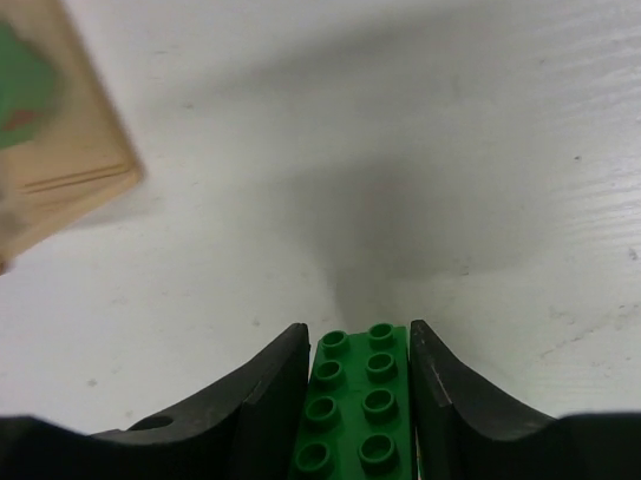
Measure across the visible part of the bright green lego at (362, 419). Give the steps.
Physical span: about 2.8 cm
Edges: (300, 425), (410, 416)
Span in pixels = sqrt((410 - 300)^2 + (425 - 416)^2) = 110 px
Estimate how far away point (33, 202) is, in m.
0.20
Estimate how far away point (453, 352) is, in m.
0.18
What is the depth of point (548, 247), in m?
0.15
